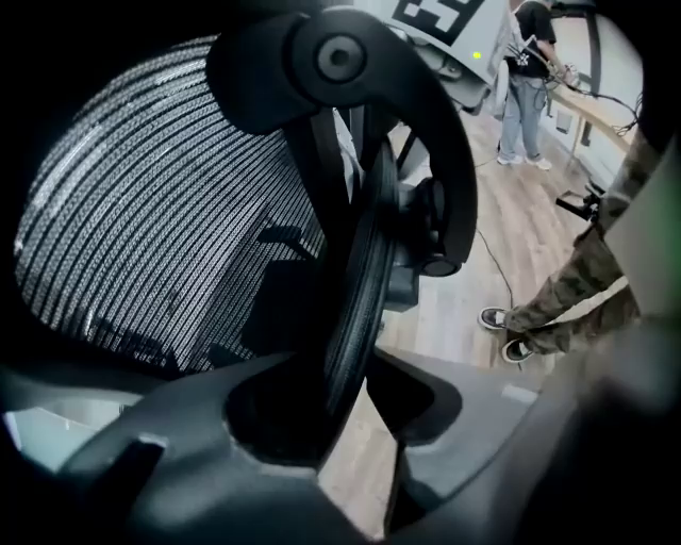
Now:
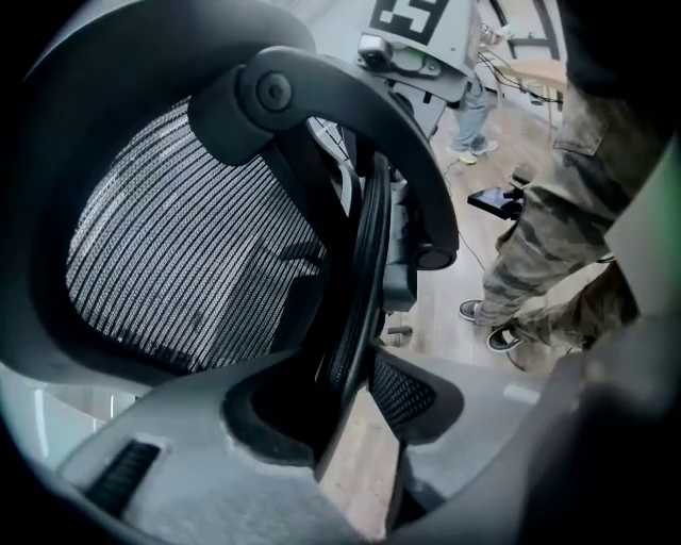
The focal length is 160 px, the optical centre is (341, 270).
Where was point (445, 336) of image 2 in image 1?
[463, 342]
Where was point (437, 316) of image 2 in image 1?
[457, 320]
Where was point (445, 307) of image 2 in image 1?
[465, 311]
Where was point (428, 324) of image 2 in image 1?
[447, 327]
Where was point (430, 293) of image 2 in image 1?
[451, 295]
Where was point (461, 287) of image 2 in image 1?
[482, 294]
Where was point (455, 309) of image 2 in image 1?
[475, 315]
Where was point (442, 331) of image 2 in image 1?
[460, 336]
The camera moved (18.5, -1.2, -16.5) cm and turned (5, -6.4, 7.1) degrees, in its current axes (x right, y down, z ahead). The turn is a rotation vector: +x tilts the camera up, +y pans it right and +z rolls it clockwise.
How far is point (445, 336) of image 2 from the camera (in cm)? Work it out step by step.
Same point in image 1: (463, 342)
Lens distortion: too large to triangulate
Estimated depth ~ 71.2 cm
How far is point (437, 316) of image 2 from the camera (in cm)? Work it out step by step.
Same point in image 1: (457, 320)
Lens distortion: too large to triangulate
Estimated depth ~ 77.9 cm
